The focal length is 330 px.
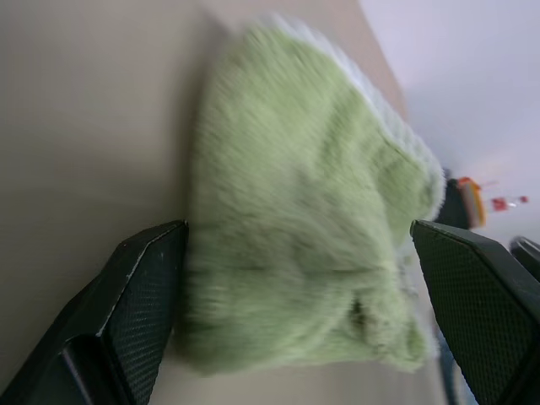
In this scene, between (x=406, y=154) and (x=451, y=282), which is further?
(x=406, y=154)

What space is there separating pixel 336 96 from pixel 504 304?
0.086 metres

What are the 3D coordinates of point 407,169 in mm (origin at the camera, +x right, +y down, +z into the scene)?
(67, -17, 164)

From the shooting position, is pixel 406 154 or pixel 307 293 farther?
pixel 406 154

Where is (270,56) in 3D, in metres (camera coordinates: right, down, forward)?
(0.000, -0.046, 0.105)

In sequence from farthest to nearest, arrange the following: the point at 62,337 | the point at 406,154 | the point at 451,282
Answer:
the point at 406,154 → the point at 451,282 → the point at 62,337

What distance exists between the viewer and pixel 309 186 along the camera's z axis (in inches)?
4.19

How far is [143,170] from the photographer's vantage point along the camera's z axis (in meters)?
0.093

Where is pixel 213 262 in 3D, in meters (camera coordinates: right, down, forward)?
(-0.015, 0.016, 0.091)

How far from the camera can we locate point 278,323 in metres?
0.093

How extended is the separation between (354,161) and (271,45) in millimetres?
50

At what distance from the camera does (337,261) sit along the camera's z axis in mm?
103

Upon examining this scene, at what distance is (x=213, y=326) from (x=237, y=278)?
0.014 m

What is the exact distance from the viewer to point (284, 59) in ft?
0.354

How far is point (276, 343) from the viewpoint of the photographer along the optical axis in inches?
3.57

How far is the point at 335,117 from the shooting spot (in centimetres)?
12.1

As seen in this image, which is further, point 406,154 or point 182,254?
point 406,154

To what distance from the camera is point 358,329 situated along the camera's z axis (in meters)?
0.113

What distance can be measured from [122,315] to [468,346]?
0.073 m

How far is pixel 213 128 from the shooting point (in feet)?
0.312

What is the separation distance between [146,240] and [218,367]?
3.8 centimetres

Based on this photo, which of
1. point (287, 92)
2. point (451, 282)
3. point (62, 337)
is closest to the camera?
point (62, 337)

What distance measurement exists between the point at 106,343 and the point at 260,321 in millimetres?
43
